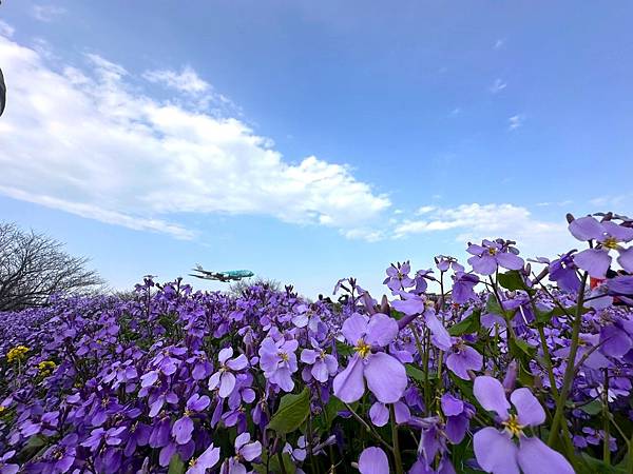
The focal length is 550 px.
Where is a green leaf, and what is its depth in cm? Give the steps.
Position in the image: (291, 412)
Opposite edges: (275, 431), (309, 390)
Size in the image = √((309 - 275)² + (431 - 390)²) = 53 px
True size ≈ 2.6 cm
Depth = focal length × true size / size in the image = 550 × 2.6 / 53 = 27.0 cm
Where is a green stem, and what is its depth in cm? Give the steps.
Position in the image: (571, 364)
Opposite edges: (552, 445), (586, 272)
Size in the image = √((586 - 552)² + (445 - 272)²) = 176 px
True size ≈ 7.2 cm
Depth = focal length × true size / size in the image = 550 × 7.2 / 176 = 22.5 cm
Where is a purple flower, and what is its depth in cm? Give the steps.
Position in the image: (370, 360)
Opposite edges: (371, 317), (379, 400)
Size in the image = √((379 - 371)² + (400 - 317)²) = 83 px
True size ≈ 3.4 cm
Depth = focal length × true size / size in the image = 550 × 3.4 / 83 = 22.5 cm
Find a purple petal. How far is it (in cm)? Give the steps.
Position in the image: (385, 377)
Opposite edges: (377, 353), (395, 401)
Size in the image = √((395 - 377)² + (401 - 353)²) = 51 px
True size ≈ 2.1 cm
Depth = focal length × true size / size in the image = 550 × 2.1 / 51 = 22.6 cm
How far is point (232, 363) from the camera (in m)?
0.334
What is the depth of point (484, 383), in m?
0.204
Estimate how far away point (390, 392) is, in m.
0.214
